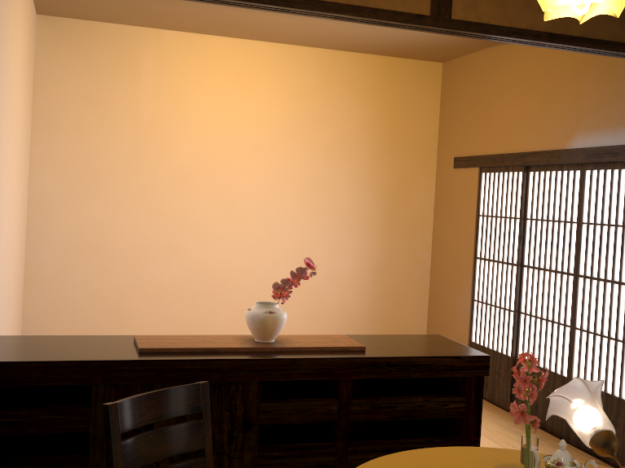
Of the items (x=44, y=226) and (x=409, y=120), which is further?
(x=409, y=120)

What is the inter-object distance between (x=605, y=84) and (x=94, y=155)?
410cm

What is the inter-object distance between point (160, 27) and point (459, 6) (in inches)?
144

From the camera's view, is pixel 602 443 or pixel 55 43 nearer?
pixel 602 443

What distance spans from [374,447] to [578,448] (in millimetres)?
2560

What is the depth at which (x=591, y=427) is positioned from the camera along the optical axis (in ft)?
8.89

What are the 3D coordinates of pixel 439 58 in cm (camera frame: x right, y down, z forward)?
(123, -170, 696)

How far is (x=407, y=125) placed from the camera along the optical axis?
711 cm

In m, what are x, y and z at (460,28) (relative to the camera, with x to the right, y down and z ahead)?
(0.68, -0.94, 3.28)

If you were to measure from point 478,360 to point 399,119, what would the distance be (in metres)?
4.14

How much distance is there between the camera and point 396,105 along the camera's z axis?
7057 millimetres

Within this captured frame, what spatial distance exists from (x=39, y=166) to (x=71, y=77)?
806 millimetres

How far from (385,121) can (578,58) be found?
2.17 metres

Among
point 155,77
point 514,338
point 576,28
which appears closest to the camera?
point 576,28

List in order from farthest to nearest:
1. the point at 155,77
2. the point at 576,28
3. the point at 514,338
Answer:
1. the point at 155,77
2. the point at 514,338
3. the point at 576,28

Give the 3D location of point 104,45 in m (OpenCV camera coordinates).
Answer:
(-1.80, -1.64, 6.16)

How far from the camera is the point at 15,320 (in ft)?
17.7

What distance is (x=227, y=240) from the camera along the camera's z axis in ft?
21.7

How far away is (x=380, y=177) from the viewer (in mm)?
7050

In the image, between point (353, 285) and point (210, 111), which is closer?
point (210, 111)

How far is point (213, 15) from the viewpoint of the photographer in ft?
18.7

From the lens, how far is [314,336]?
3415 millimetres

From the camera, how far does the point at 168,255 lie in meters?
6.45
